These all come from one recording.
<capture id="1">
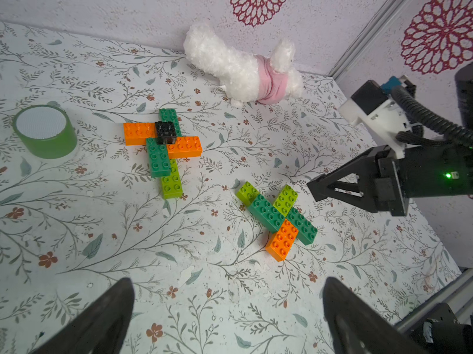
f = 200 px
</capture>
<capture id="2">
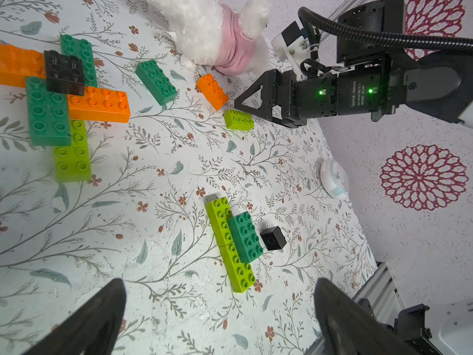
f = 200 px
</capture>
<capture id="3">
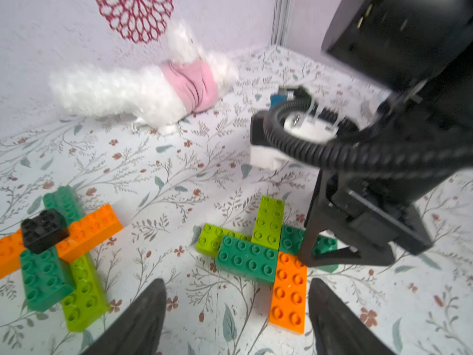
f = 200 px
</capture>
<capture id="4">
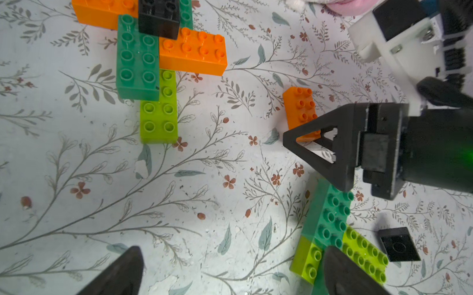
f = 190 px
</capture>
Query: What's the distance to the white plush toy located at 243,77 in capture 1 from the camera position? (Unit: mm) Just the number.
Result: 448
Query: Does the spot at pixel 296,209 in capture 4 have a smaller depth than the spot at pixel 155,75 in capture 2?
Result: Yes
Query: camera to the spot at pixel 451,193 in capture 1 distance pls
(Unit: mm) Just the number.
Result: 212
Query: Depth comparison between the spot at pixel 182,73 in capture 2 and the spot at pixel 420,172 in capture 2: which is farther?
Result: spot at pixel 420,172 in capture 2
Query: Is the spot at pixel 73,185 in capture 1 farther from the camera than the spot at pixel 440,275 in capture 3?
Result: Yes
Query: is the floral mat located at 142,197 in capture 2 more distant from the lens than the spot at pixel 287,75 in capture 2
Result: No
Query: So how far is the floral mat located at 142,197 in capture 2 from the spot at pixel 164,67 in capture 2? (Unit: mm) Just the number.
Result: 233
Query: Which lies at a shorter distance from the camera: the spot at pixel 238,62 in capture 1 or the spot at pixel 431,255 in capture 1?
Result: spot at pixel 238,62 in capture 1
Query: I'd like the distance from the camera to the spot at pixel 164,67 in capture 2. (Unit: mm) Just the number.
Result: 352
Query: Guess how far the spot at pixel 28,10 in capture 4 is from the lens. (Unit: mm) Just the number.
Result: 173
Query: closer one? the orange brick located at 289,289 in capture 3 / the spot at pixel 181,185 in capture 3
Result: orange brick located at 289,289 in capture 3
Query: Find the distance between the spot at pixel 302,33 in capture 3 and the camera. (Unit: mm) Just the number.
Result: 631
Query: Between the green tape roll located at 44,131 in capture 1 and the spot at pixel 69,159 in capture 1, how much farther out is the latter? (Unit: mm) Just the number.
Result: 51
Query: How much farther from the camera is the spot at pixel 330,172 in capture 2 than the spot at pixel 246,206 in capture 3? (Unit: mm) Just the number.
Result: 270
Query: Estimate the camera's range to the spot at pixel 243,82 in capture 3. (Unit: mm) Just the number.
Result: 526
